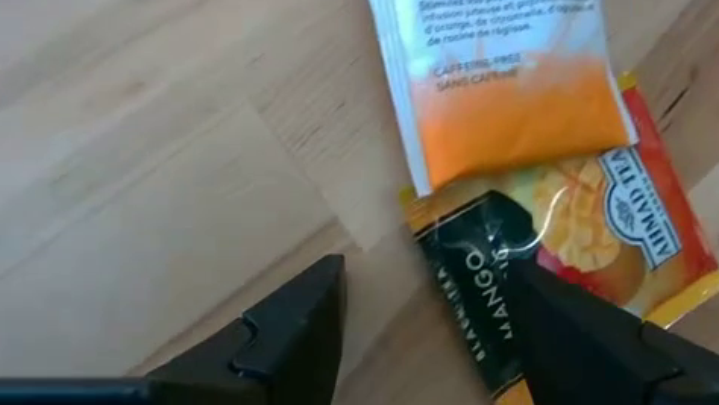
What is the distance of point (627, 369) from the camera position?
2.42 inches

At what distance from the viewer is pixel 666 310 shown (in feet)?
0.386

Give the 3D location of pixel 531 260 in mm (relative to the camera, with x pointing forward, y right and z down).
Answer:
(109, 39, 13)

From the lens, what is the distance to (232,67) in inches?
3.87

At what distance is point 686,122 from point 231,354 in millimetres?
126

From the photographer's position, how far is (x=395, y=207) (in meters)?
0.106

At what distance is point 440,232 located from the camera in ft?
0.348

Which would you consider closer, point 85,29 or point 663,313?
point 85,29

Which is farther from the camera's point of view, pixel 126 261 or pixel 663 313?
pixel 663 313

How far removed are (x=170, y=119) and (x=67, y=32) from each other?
23mm

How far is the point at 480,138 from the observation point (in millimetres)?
105

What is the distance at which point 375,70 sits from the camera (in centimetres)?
10.5

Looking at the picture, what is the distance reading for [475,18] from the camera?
0.103 m

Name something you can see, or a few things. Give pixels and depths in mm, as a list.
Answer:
- yellow-red mango sachet [584, 244]: 112 mm
- white-and-orange sachet [501, 47]: 104 mm

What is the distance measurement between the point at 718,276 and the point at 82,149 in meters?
0.150

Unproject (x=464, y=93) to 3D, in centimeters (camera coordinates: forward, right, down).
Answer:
(10.3, 2.3, -2.3)

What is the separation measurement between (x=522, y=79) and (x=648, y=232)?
50 mm
